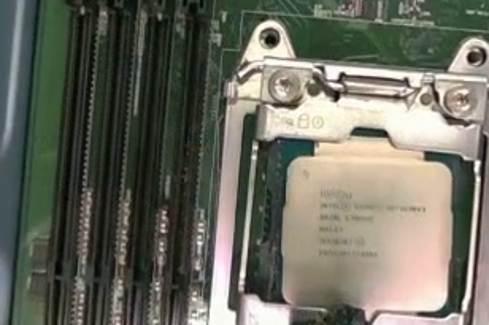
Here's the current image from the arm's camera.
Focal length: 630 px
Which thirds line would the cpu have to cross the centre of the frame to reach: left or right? Left.
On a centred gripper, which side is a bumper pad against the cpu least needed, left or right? Left.
